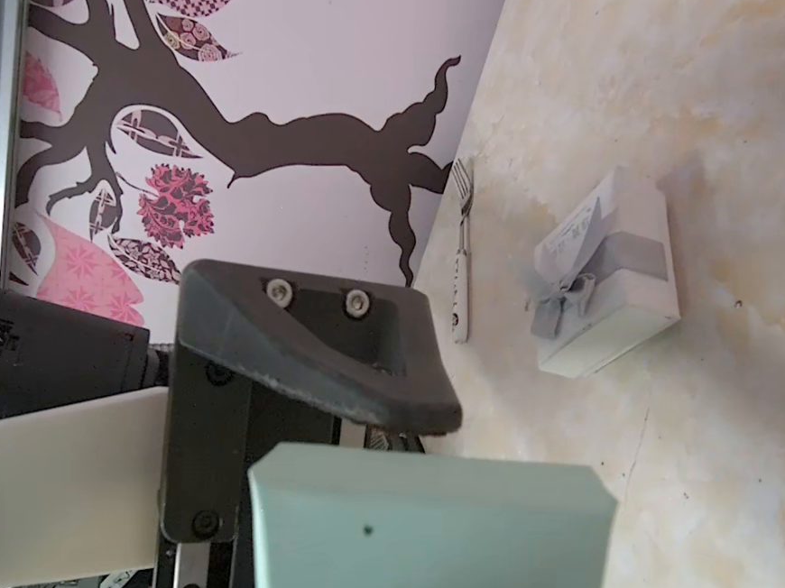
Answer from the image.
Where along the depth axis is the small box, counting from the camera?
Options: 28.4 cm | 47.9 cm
28.4 cm
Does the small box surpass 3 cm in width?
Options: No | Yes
Yes
